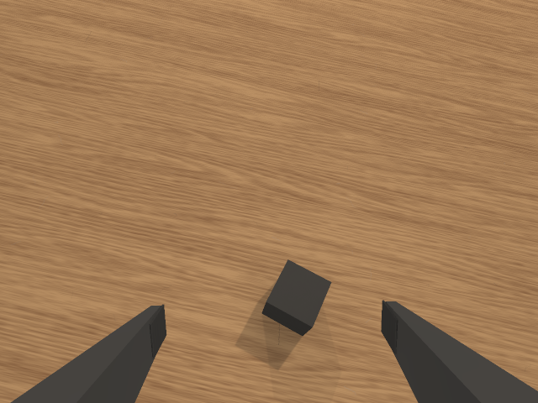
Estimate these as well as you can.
In gripper-forward terms, how far away is the block at (297, 298) from the tips?
57 mm

how far should the hand go to the side and up or down to be in front of the surface at (345, 227)
59 mm to the right, then 7 mm up

Is the surface at (357, 319) still farther away than 100 mm along the line the tool tip is pointing? Return a boolean.
False

Estimate the sideways and vertical offset of the surface at (351, 379) from the gripper's line of sight.
50 mm to the right, then 73 mm down

The block at (297, 298) is on the left or the right of the end effector?
Right

Where do I need to move, side to side and up and down, to be pointing at the surface at (357, 319)?
59 mm to the right, then 46 mm down

